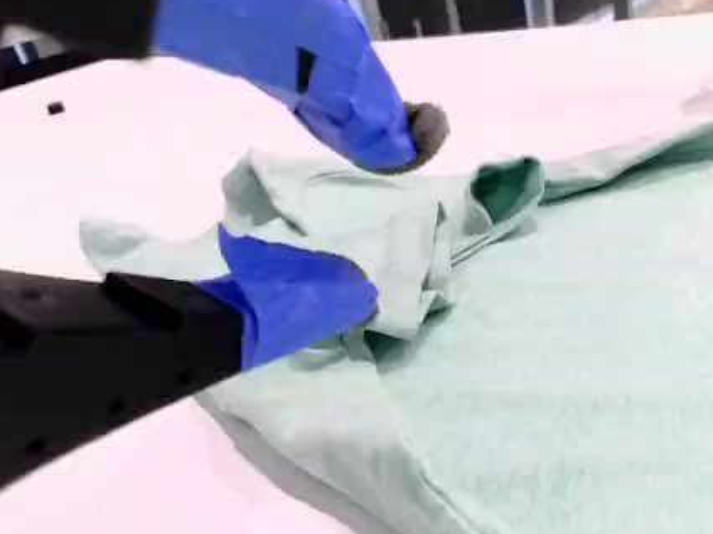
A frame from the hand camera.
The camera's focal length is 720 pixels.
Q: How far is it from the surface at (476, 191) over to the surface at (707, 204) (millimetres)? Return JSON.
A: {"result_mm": 84}
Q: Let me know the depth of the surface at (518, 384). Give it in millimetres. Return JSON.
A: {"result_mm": 175}
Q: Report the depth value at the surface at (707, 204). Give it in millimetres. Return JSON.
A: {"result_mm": 248}
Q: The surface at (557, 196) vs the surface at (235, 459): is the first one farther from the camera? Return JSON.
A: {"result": true}
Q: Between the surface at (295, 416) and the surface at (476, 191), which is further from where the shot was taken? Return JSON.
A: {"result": "surface at (476, 191)"}
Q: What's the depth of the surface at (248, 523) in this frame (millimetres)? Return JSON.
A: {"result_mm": 154}
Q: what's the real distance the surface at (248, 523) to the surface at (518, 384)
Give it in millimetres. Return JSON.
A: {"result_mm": 71}
